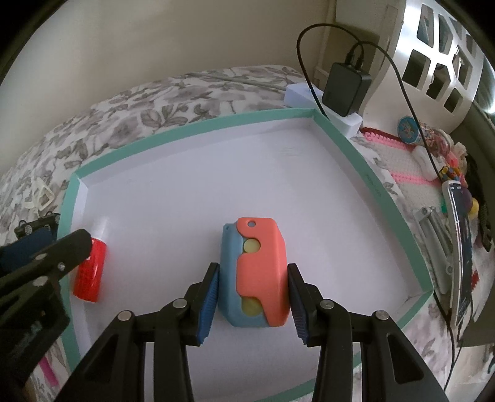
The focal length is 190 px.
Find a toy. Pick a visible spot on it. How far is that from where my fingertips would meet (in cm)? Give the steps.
Where the fingertips would meet: pixel (252, 270), depth ≈ 12.9 cm
Toy: pixel (253, 293), depth ≈ 9.6 cm
Forward = object depth - fingertip depth = 9.6 - 12.9 = -3.3 cm
Right of the fingertips ≈ 0.0 cm
Down from the fingertips ≈ 0.4 cm
Straight-line distance = √(forward² + right² + down²) = √((-3.3)² + 0.0² + 0.4²) = 3.3 cm
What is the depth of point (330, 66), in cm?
34.1
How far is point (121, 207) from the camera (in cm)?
14.8
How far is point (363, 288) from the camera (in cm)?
12.4
